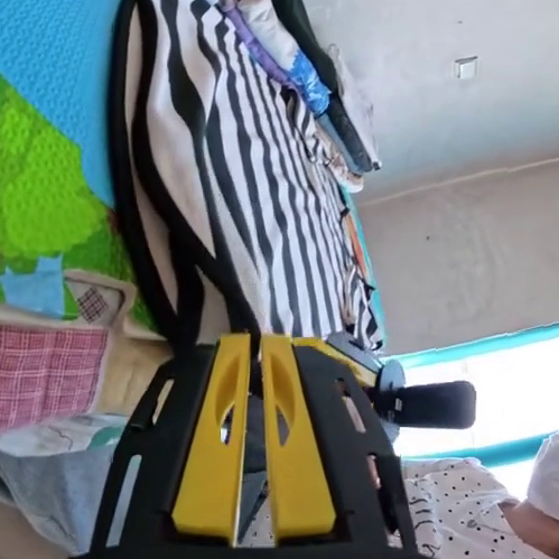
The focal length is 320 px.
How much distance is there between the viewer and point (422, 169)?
2386mm

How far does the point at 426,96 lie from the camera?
1.560 metres

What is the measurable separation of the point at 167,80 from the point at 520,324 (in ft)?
9.361

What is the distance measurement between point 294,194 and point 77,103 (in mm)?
468

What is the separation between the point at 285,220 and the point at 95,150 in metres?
0.359

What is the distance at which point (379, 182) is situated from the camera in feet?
8.378

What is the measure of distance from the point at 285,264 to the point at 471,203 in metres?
2.667

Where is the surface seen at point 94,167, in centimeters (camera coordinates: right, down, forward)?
(-12.5, -8.1, 19.0)

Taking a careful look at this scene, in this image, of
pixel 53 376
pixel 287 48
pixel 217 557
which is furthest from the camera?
pixel 287 48

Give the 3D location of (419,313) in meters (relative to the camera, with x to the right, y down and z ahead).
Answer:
(1.201, 0.258, 2.549)

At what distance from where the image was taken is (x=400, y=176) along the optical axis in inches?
97.71

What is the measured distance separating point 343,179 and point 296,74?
63.5cm

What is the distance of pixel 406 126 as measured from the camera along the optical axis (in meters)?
1.830

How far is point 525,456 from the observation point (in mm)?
1946

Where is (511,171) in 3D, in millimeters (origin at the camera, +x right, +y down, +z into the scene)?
(2031, -1011, 2306)

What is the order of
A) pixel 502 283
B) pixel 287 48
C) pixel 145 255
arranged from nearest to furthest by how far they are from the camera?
pixel 145 255 → pixel 287 48 → pixel 502 283

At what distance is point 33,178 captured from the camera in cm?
14.3

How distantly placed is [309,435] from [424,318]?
2754 mm

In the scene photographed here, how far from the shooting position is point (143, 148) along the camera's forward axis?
0.721 feet

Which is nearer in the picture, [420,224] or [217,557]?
[217,557]

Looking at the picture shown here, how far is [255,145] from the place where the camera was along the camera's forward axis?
1.640ft

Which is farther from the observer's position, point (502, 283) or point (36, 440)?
point (502, 283)
